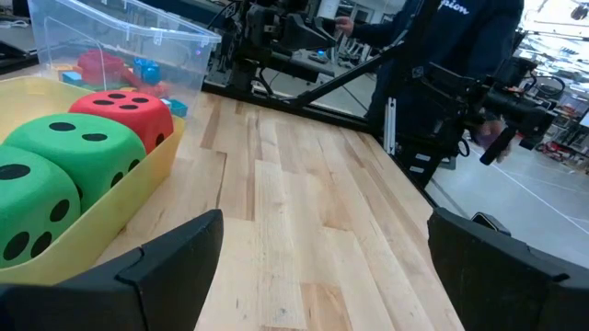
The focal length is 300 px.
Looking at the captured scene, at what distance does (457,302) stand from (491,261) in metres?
0.02

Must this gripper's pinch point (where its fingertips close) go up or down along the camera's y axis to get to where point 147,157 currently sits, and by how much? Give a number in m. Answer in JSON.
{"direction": "up", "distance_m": 0.029}

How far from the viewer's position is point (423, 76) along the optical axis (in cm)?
74.5

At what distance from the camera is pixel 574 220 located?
319.8cm

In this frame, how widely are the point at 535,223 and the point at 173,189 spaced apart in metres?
3.46

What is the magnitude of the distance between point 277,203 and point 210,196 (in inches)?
3.38

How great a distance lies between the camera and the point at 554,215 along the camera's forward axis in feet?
10.33

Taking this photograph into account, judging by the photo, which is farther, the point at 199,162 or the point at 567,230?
the point at 567,230

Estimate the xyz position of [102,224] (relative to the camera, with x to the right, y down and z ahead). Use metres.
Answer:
(-0.149, 0.043, 0.226)

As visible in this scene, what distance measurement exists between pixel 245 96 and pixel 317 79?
0.60m

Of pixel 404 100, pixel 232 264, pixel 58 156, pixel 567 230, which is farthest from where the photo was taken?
pixel 567 230

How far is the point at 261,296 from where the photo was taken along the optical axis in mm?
261

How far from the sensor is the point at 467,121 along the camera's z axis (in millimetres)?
789

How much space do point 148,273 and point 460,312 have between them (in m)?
0.09

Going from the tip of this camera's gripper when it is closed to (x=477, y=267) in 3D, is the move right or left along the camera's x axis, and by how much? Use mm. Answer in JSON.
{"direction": "right", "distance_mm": 38}

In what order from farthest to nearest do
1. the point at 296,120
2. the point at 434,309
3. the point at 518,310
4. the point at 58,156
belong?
the point at 296,120, the point at 434,309, the point at 58,156, the point at 518,310

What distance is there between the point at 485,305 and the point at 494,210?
10.792 ft

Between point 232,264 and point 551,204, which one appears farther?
point 551,204

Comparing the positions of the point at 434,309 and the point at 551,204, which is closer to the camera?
the point at 434,309

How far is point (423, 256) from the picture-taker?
38.8 cm

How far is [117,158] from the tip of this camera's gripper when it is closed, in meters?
0.20

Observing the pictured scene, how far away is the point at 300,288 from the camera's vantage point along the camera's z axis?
28.2 centimetres

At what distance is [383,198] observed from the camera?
49.7cm

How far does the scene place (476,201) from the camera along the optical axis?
9.315 ft

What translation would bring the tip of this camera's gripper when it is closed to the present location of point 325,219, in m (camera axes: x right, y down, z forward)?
(0.027, 0.048, 0.283)

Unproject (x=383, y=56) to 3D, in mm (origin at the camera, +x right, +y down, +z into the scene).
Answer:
(204, -264, 702)

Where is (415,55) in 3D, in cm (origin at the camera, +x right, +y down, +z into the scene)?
(28.1, -26.7, 70.2)
